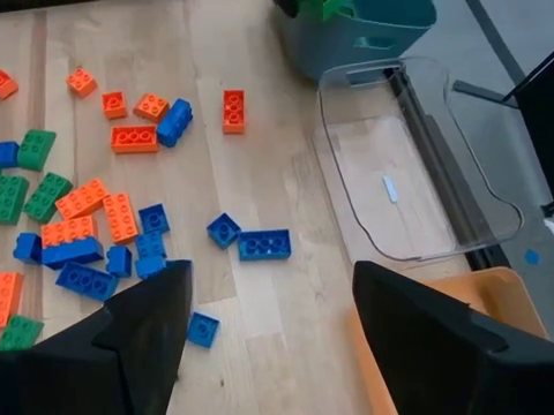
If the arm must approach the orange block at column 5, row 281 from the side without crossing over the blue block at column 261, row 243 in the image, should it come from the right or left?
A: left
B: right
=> A
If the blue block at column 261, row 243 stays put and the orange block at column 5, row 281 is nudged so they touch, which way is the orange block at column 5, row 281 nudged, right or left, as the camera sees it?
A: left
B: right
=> B
